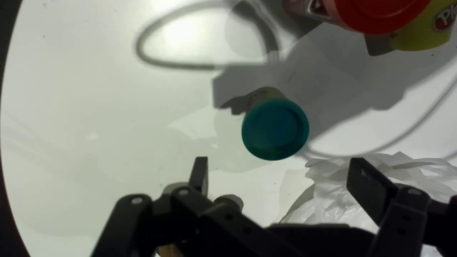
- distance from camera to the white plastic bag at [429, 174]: 26.1 cm
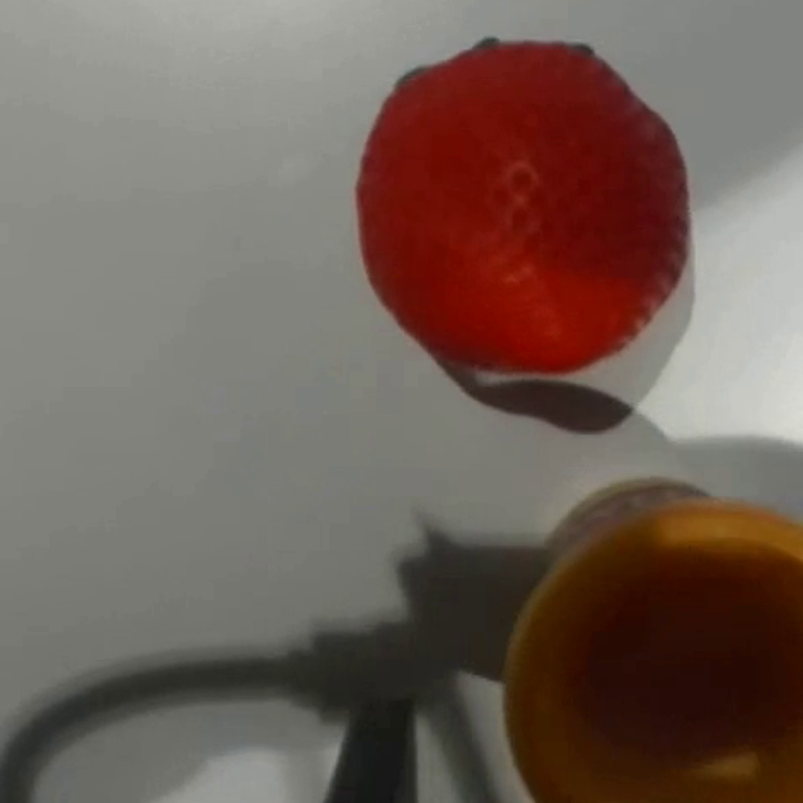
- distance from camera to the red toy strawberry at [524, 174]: 15.1 cm
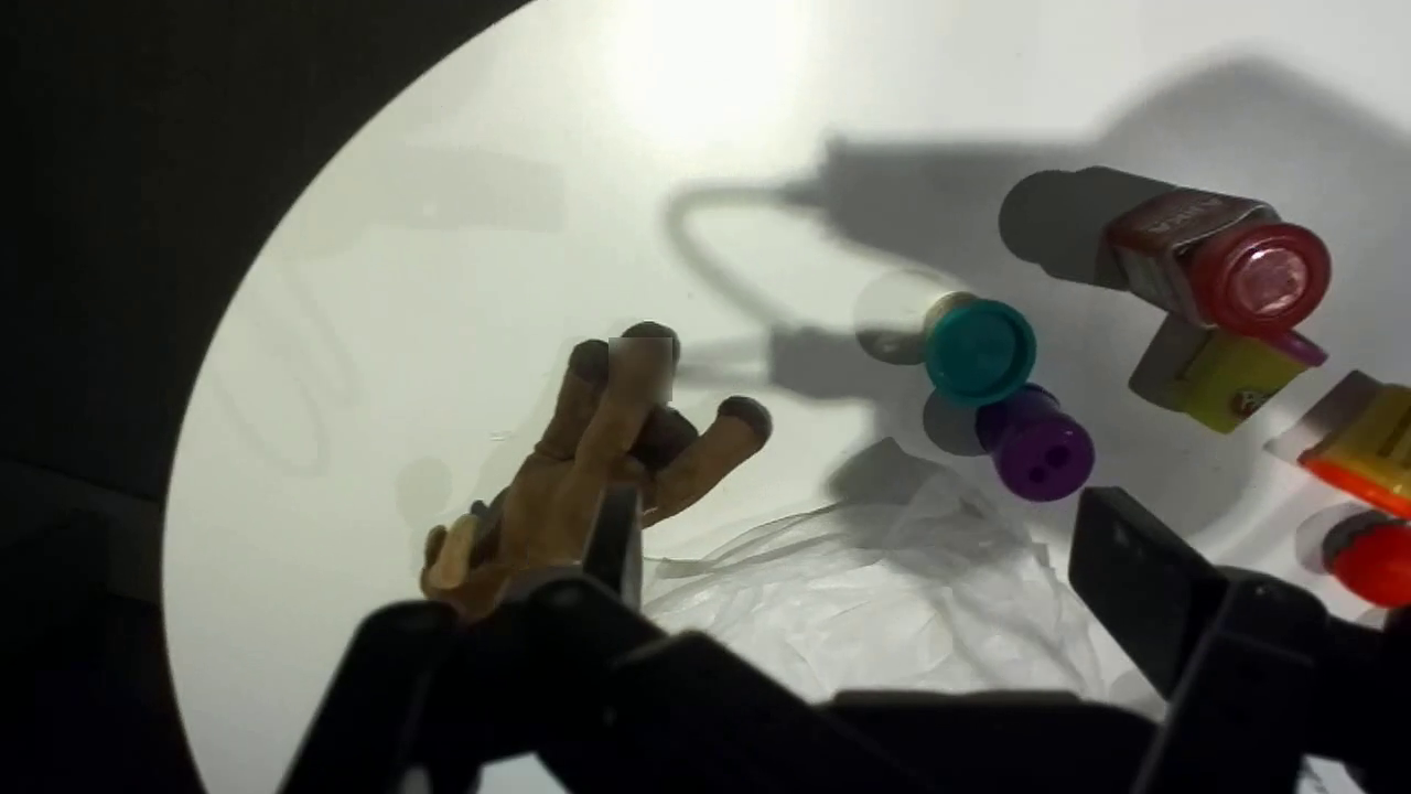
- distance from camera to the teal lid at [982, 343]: 38.5 cm
